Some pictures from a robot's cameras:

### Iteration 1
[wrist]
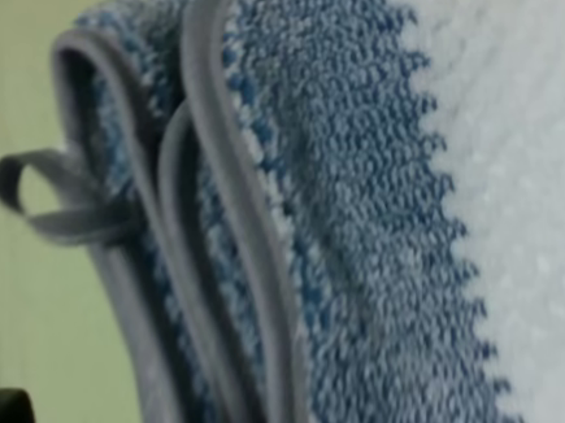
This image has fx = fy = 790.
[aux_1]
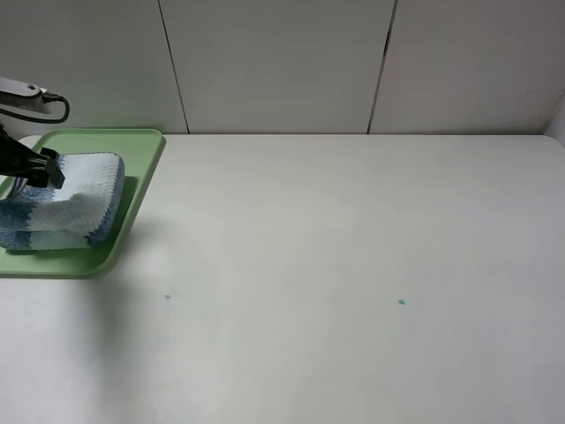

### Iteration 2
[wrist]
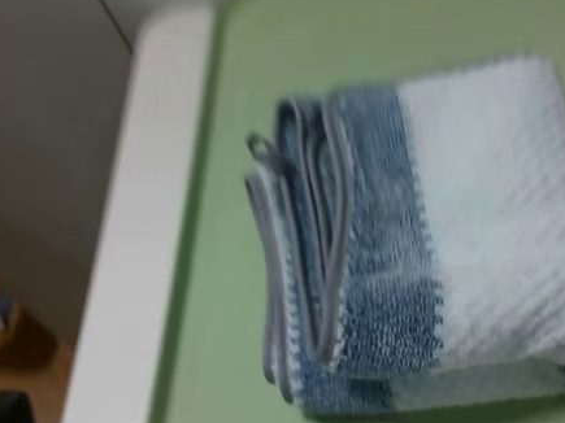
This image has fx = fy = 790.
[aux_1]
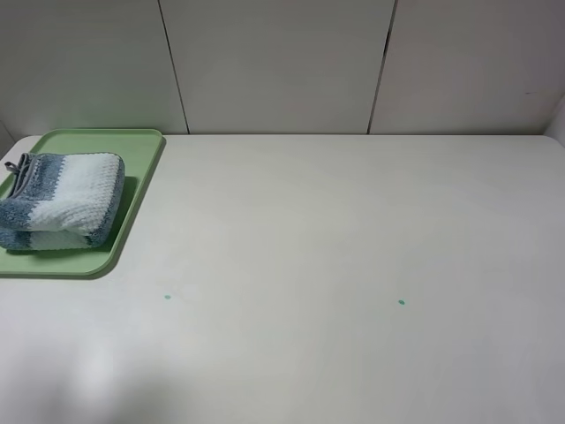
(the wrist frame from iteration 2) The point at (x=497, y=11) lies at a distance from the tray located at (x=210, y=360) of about 280 millimetres.
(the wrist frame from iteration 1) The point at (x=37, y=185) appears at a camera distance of 241 millimetres.
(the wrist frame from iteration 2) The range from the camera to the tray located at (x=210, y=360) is 424 millimetres.
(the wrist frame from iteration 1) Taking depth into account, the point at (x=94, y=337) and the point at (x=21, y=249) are 36 millimetres apart.
